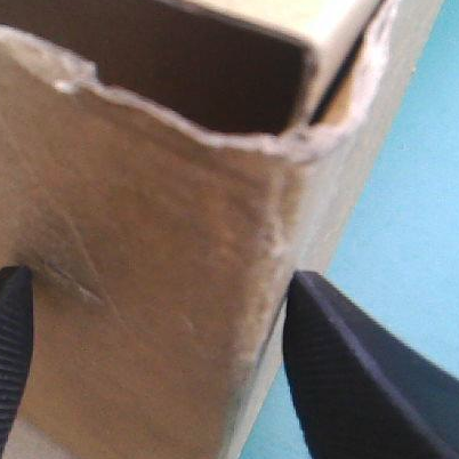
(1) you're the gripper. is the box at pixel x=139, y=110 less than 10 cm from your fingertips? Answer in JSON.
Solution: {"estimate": true}
